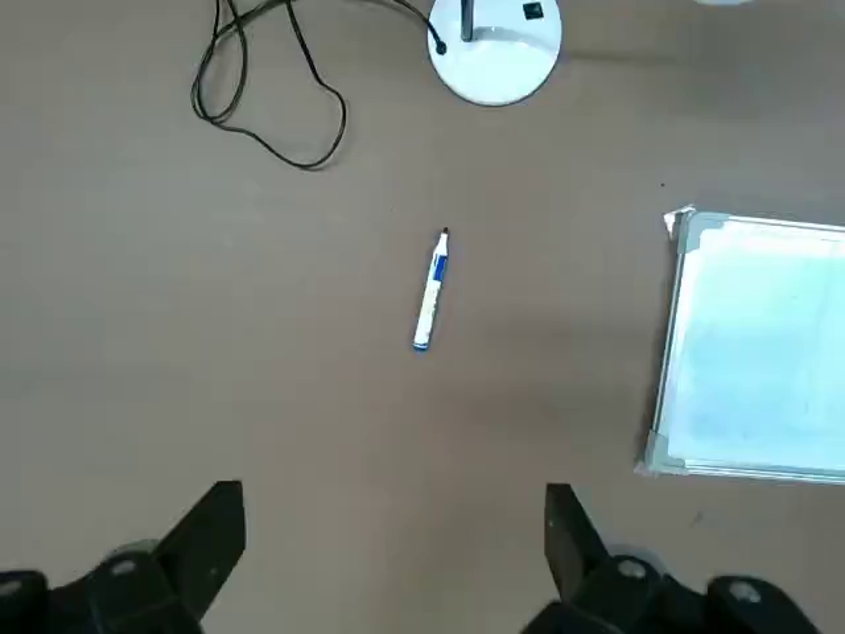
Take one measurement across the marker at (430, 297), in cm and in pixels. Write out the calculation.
True size ≈ 13.6 cm
Opposite edges: (419, 351), (445, 228)
Size in the image = √((445 - 419)² + (351 - 228)²) = 126 px
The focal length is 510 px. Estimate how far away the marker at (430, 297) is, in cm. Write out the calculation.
Depth = focal length × true size / size in the image = 510 × 13.6 / 126 = 55.0 cm
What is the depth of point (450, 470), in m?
0.588
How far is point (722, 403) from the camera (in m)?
0.578
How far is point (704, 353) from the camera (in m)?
0.571
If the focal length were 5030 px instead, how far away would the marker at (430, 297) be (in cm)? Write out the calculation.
Depth = focal length × true size / size in the image = 5030 × 13.6 / 126 = 542.9 cm
